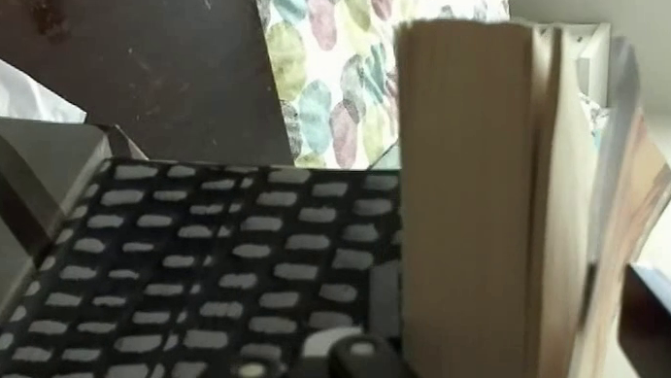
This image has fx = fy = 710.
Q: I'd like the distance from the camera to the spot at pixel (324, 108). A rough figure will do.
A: The z-distance from the camera to the spot at pixel (324, 108) is 1.46 m.
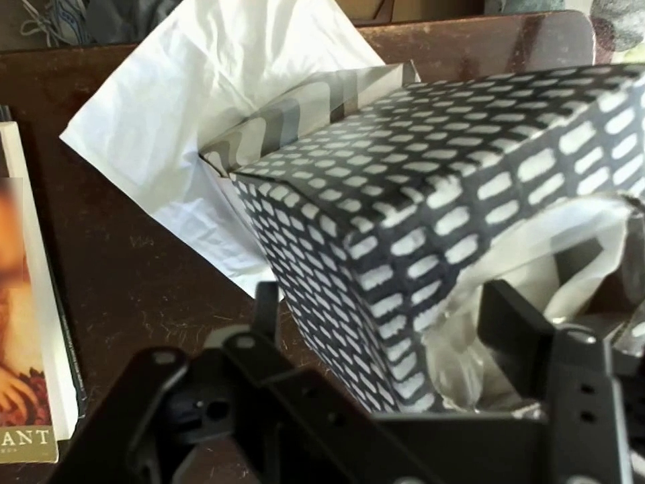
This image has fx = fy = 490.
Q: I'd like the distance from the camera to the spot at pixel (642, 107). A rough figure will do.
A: The z-distance from the camera to the spot at pixel (642, 107) is 0.15 m.
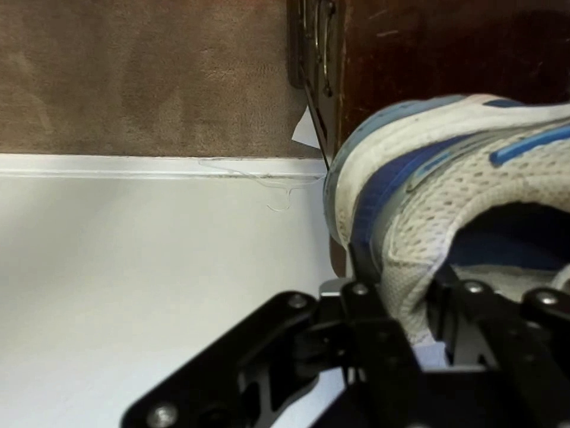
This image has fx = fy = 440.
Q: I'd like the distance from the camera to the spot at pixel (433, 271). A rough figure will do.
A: The z-distance from the camera to the spot at pixel (433, 271) is 0.14 m.
